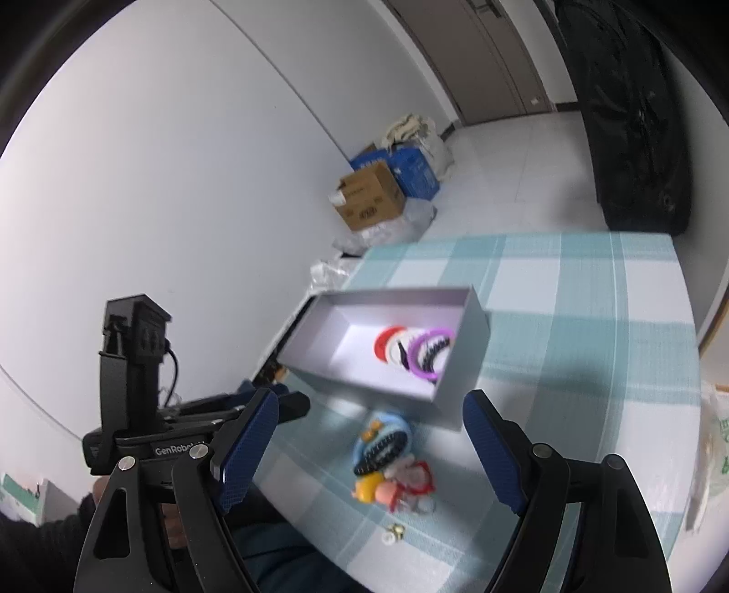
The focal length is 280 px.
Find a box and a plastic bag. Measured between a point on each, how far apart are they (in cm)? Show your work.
Box: at (330, 349), depth ≈ 33.2 cm
Plastic bag: at (408, 227), depth ≈ 113.2 cm
Offset in the image plane ≈ 45.7 cm
Depth offset = 113.2 - 33.2 = 80.0 cm
Distance = sqrt(offset in the image plane^2 + depth offset^2) = sqrt(45.7^2 + 80.0^2) = 92.1 cm
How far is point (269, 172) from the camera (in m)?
1.011
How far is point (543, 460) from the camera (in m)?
0.062
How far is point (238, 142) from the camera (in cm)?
88.3
